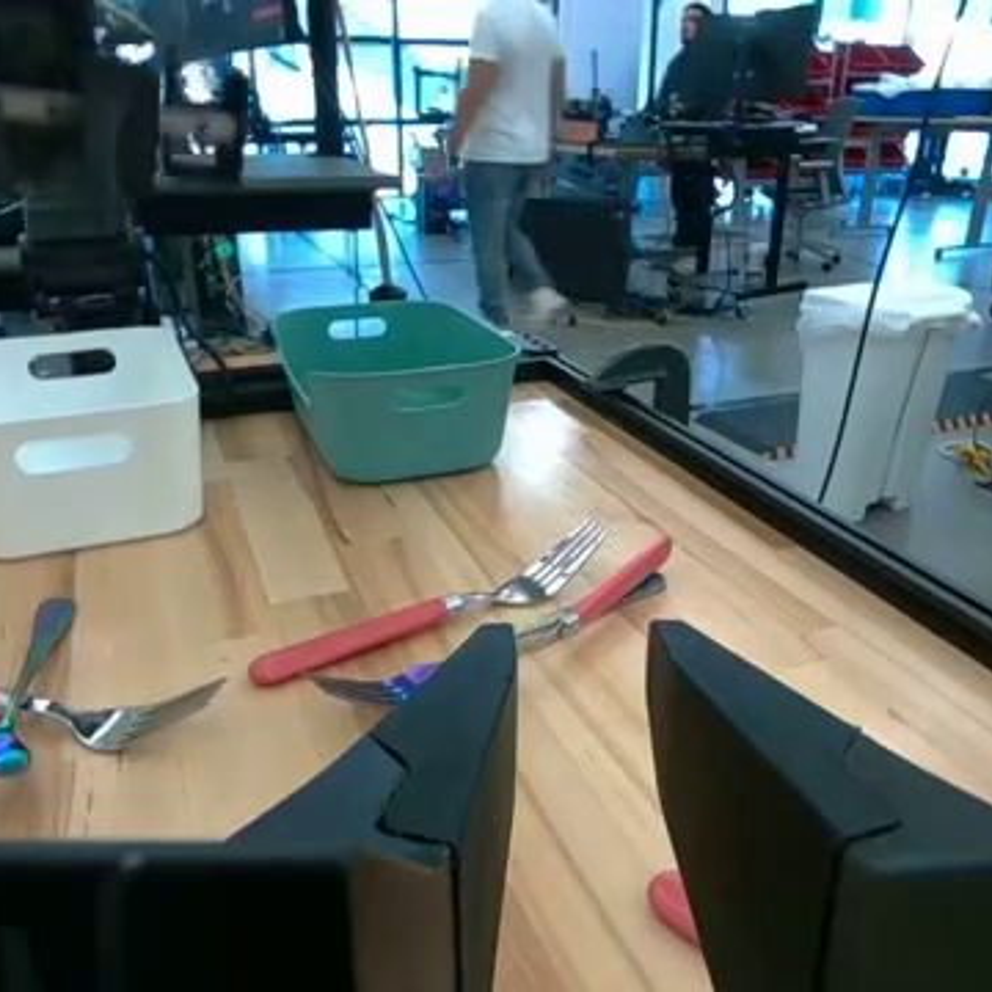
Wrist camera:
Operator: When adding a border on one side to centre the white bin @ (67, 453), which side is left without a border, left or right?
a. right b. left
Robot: a. right
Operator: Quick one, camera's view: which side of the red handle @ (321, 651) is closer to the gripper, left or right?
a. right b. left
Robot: a. right
